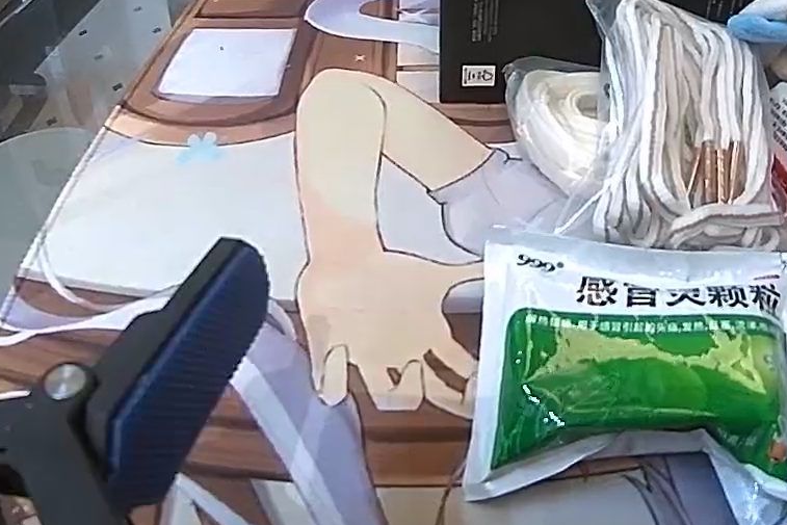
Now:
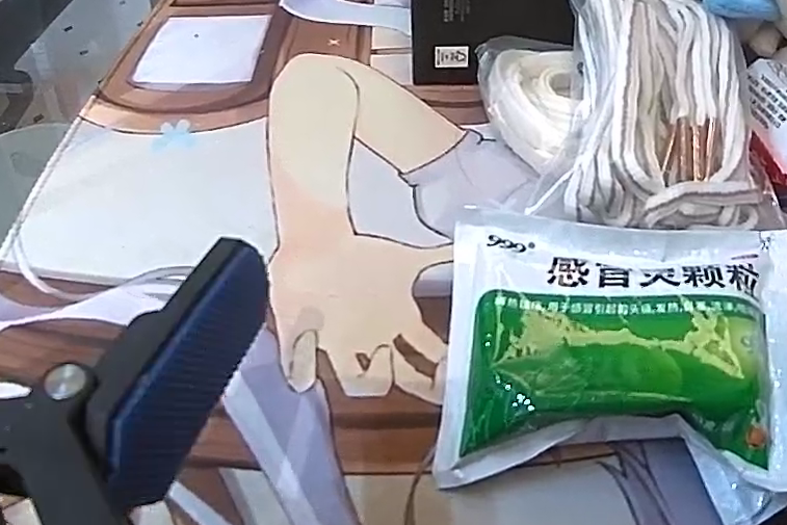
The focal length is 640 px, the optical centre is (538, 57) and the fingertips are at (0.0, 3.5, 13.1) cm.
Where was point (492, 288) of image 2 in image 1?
[522, 306]
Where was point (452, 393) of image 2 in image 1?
[483, 408]
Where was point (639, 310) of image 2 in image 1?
[666, 329]
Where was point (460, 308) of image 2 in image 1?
[490, 325]
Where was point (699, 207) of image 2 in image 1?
[723, 229]
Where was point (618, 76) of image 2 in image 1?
[645, 100]
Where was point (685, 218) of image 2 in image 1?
[710, 239]
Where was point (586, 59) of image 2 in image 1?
[613, 81]
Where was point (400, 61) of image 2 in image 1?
[427, 79]
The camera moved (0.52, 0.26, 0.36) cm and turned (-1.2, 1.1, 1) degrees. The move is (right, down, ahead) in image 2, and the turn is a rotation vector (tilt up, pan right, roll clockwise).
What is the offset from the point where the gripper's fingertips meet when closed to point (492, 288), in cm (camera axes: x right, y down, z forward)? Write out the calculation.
Same point in image 1: (522, 306)
Lens distortion: too large to triangulate
Depth: about 13.6 cm
Right of the camera: about -1.0 cm
Down from the camera: about 5.2 cm
Offset = (right, down, depth) - fingertips = (-1.0, 5.2, 13.6) - (0.0, 3.5, 13.1) = (-1.0, 1.7, 0.5) cm
Between the fingers? maybe
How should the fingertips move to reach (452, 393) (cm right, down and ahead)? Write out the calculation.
Same point in image 1: (483, 408)
Lens distortion: too large to triangulate
Depth: about 11.9 cm
Right of the camera: about -1.8 cm
Down from the camera: about 7.0 cm
Offset = (right, down, depth) - fingertips = (-1.8, 7.0, 11.9) - (0.0, 3.5, 13.1) = (-1.8, 3.5, -1.2) cm
Between the fingers? no
